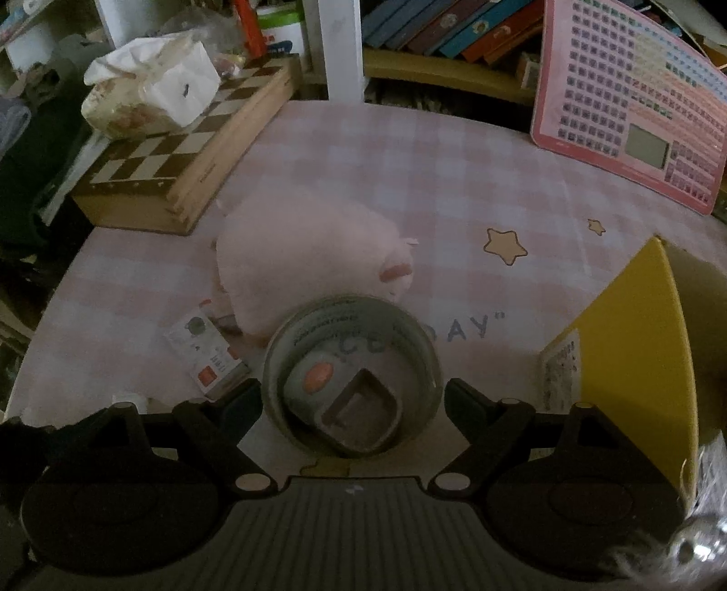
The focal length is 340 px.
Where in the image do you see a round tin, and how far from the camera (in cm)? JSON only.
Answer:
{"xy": [352, 377], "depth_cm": 14.6}

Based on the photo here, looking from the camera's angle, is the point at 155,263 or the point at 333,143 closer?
the point at 155,263

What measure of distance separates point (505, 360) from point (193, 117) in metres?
0.326

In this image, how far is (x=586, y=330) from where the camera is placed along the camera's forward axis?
137mm

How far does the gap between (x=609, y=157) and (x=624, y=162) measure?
24 mm

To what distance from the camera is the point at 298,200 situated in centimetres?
16.6

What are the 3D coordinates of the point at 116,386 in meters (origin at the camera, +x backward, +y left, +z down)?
(-0.190, 0.164, 0.058)

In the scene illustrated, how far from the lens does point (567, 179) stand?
10.79 inches

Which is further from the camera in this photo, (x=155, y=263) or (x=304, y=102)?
(x=304, y=102)

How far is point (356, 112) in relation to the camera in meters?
0.332

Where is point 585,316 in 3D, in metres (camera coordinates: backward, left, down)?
(-0.141, -0.116, 0.007)

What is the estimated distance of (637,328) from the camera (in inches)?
3.76

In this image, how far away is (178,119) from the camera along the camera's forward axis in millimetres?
241

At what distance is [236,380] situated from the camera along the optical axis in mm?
187

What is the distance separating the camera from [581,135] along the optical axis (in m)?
0.274

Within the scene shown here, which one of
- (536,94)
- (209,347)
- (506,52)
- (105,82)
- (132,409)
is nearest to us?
(132,409)

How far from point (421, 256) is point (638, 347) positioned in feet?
0.517

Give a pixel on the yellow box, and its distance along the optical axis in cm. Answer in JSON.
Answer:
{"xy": [636, 345], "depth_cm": 9.4}

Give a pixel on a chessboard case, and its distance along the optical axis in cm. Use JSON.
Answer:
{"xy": [182, 163], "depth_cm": 22.8}

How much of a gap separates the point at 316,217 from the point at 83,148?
1.100 feet
